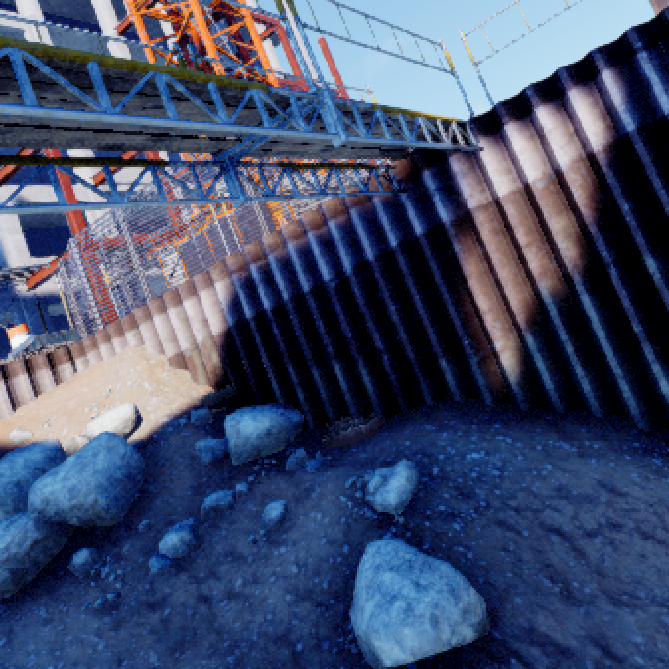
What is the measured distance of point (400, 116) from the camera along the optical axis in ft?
23.5

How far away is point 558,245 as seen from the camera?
28.1 ft

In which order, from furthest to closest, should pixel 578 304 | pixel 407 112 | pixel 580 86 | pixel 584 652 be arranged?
pixel 578 304
pixel 580 86
pixel 407 112
pixel 584 652

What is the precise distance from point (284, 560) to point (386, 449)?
2098mm

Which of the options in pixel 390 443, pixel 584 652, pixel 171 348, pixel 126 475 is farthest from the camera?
pixel 171 348

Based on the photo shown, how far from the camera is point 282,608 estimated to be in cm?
775

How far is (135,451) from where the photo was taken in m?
11.0

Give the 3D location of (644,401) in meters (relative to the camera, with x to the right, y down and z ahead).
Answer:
(4.24, 0.88, 8.49)

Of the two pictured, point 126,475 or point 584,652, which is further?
point 126,475

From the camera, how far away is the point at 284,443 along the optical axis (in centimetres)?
1071

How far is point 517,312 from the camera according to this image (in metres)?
9.16

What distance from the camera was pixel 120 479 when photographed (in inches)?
412

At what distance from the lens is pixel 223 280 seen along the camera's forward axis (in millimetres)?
12591

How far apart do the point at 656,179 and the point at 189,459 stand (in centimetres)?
819

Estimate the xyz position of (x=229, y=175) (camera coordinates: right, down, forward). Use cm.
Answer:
(-112, -176, 686)

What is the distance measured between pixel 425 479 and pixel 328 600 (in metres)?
1.88

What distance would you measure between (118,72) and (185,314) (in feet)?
30.4

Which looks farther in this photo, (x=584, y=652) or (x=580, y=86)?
(x=580, y=86)

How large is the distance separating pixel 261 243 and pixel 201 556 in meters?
5.40

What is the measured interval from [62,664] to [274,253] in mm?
6446

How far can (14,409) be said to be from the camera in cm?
1466

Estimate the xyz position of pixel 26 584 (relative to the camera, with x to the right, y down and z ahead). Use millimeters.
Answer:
(-4048, 3220, 9779)

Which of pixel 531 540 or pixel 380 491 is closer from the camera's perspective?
pixel 531 540
